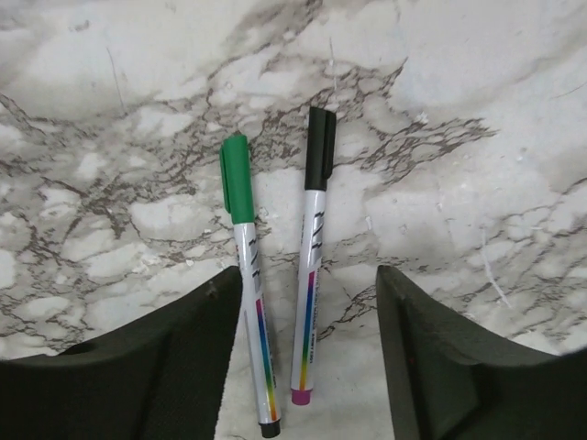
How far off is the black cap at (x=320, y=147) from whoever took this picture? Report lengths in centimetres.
18.8 centimetres
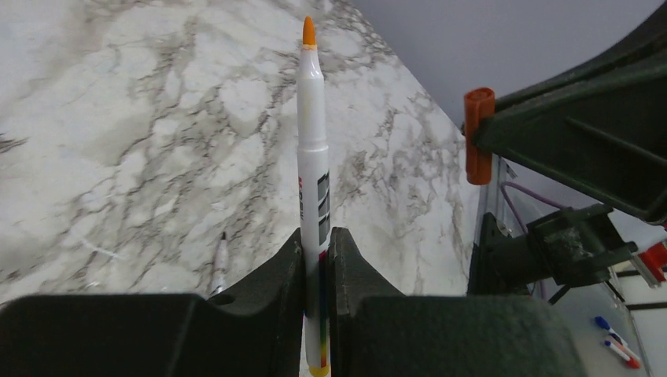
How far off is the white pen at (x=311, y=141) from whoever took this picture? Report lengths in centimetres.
10.2 centimetres
